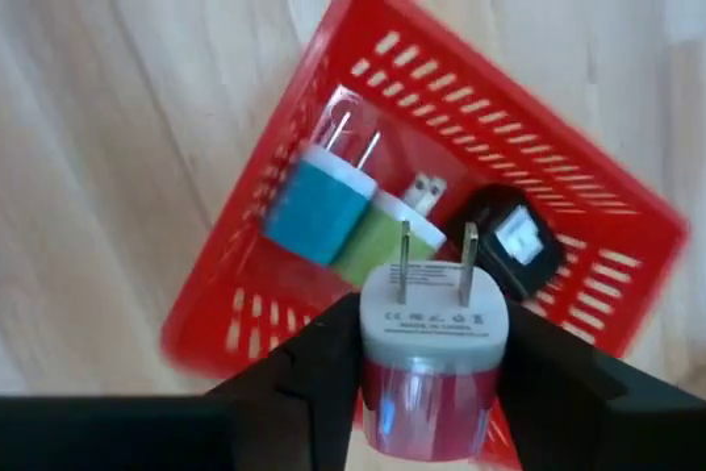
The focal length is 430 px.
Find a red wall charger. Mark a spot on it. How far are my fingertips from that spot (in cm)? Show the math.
Where the fingertips would meet: at (424, 310), depth ≈ 10.9 cm
Red wall charger: at (433, 334), depth ≈ 7.9 cm
Ahead = object depth − fingertip depth = 7.9 − 10.9 = -3.0 cm
Right of the fingertips ≈ -0.1 cm
Down from the fingertips ≈ -0.1 cm
Total distance = √(ahead² + right² + down²) = √((-3.0)² + (-0.1)² + (-0.1)²) = 3.0 cm
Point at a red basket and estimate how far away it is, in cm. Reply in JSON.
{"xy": [259, 269], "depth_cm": 16.5}
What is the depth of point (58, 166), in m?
0.14
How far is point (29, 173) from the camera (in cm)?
13.9
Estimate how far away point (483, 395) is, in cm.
8.3
